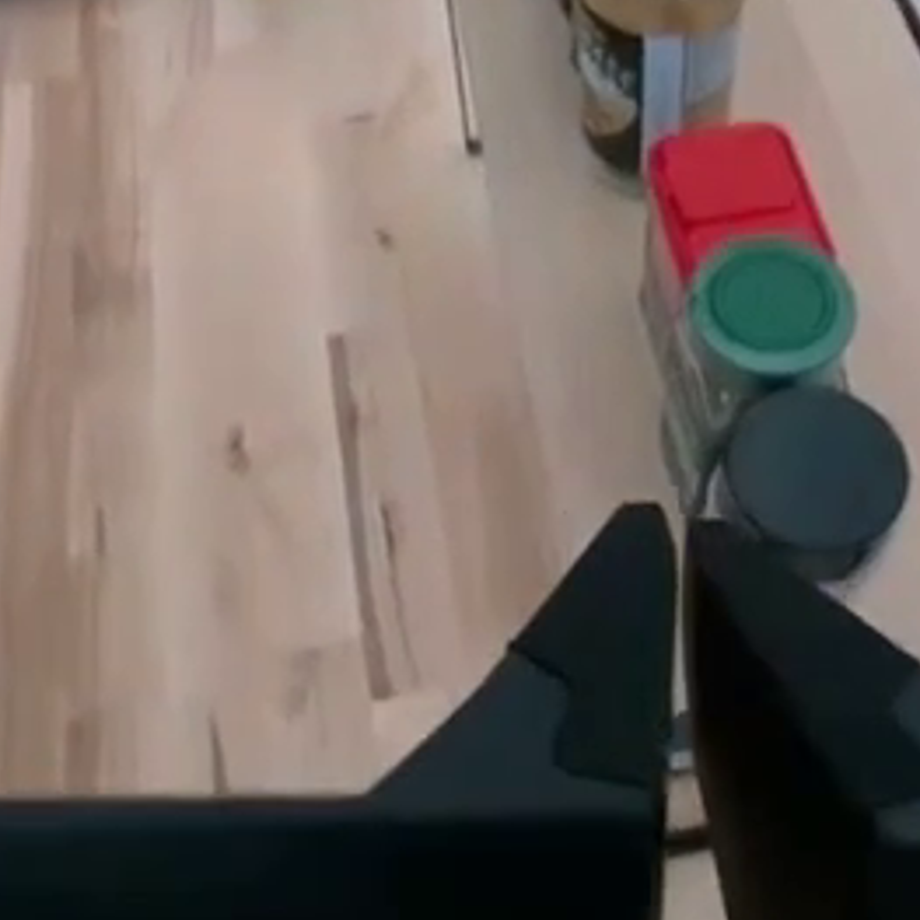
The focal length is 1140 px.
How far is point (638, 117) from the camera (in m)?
0.415
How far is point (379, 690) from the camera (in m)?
0.504
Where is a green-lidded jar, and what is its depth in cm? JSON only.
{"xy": [764, 330], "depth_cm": 29.6}
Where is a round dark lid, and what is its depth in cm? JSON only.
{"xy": [813, 460], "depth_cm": 27.3}
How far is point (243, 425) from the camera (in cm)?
57.6
